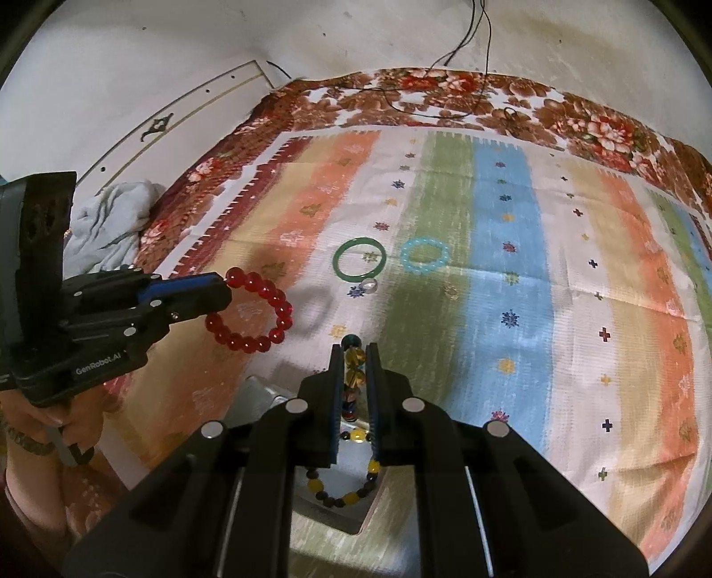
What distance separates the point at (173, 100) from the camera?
It's 62.6 centimetres away.
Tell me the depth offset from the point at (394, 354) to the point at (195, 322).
Just about 6.6 centimetres.
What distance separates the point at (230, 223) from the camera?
It's about 48.4 centimetres away.
